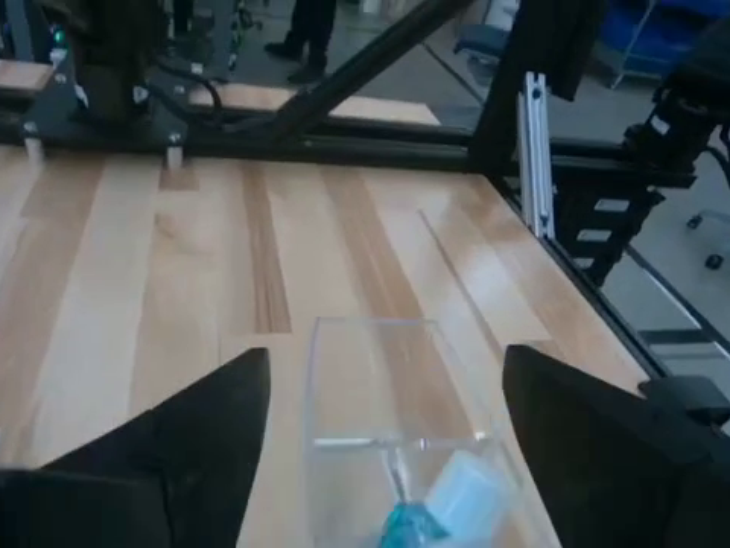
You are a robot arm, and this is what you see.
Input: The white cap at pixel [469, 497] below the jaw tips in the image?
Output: yes
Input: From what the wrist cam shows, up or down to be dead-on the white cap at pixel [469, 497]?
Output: down
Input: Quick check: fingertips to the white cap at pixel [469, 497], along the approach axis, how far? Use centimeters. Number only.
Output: 3.3
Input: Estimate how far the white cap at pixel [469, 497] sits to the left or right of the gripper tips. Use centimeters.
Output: right by 3.0
